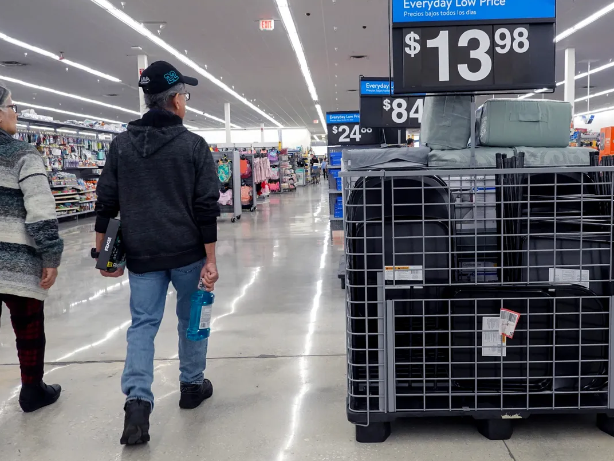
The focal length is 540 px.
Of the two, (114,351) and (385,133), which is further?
(385,133)

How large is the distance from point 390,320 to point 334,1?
990 cm

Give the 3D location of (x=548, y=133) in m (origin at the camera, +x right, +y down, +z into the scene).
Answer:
(1.20, -0.48, 2.63)

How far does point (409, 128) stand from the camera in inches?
240

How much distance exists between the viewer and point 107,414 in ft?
8.37

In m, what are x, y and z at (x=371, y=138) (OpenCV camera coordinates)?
(0.89, -1.26, 7.42)

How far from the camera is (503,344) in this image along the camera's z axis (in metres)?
2.05

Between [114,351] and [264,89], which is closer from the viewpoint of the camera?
[114,351]

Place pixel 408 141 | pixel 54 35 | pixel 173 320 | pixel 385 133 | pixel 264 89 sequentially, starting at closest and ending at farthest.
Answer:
1. pixel 173 320
2. pixel 385 133
3. pixel 408 141
4. pixel 54 35
5. pixel 264 89

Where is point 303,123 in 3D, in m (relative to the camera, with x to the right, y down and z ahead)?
(-0.23, -7.76, 39.60)

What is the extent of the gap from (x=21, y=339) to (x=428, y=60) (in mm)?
2267

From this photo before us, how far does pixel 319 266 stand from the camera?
6.29 metres

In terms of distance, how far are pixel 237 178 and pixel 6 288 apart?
9.60 metres

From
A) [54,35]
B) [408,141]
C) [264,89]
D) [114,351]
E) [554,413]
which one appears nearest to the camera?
[554,413]

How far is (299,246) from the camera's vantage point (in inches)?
313

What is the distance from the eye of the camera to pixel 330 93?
24.2 m

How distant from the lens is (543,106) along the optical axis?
264 centimetres

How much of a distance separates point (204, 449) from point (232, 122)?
3594 cm

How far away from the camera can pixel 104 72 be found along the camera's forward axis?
18663 millimetres

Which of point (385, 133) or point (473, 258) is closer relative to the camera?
point (473, 258)

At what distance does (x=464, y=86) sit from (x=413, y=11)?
425 mm

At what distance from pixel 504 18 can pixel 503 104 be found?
0.39 meters

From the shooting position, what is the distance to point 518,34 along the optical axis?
8.08 ft
